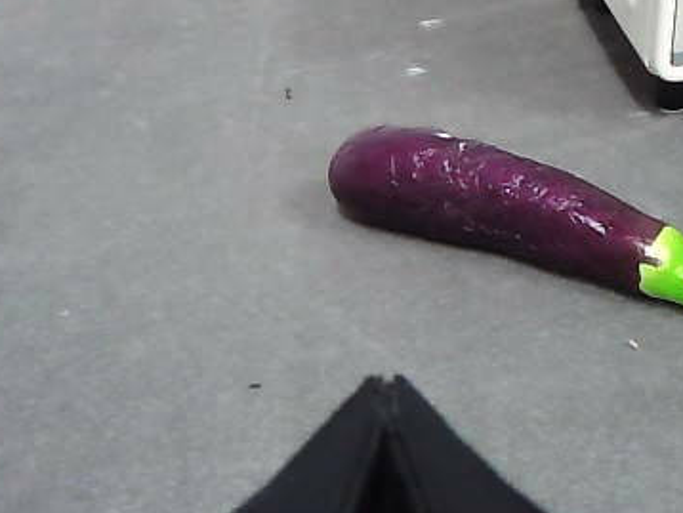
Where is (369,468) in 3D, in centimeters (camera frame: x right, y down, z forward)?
(0.3, 2.5, 10.2)

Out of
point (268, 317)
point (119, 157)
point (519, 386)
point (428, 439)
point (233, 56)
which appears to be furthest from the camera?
point (233, 56)

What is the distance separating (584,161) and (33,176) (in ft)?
0.926

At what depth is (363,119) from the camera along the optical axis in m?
0.470

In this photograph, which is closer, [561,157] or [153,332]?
[153,332]

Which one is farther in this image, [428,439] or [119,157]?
[119,157]

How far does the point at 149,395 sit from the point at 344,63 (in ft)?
0.946

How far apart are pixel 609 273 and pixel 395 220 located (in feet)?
0.308

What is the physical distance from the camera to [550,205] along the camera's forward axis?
1.057ft

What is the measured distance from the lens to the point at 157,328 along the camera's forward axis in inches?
13.54

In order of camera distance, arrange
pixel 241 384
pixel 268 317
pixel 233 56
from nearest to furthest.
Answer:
pixel 241 384 < pixel 268 317 < pixel 233 56

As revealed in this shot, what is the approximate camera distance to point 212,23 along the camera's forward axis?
2.048 ft

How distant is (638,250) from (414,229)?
9.7cm

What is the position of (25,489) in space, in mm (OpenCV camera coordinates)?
(-100, 74, 286)

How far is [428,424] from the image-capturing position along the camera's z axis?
0.111 metres

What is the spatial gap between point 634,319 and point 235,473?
0.150 meters

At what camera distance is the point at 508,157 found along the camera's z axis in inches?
13.52

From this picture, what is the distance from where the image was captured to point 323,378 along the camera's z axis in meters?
0.309

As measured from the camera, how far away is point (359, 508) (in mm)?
96

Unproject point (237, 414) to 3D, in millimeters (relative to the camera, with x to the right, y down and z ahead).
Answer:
(-35, 54, 299)

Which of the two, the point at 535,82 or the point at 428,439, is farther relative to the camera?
the point at 535,82

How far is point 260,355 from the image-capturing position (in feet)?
1.060

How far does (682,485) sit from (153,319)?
0.204 m
